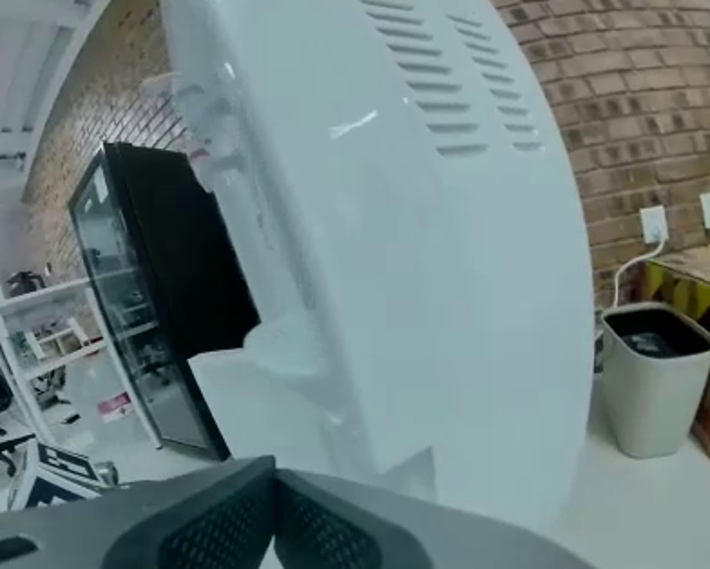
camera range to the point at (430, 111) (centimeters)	15
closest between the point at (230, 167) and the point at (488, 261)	point at (488, 261)
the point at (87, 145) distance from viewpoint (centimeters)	107
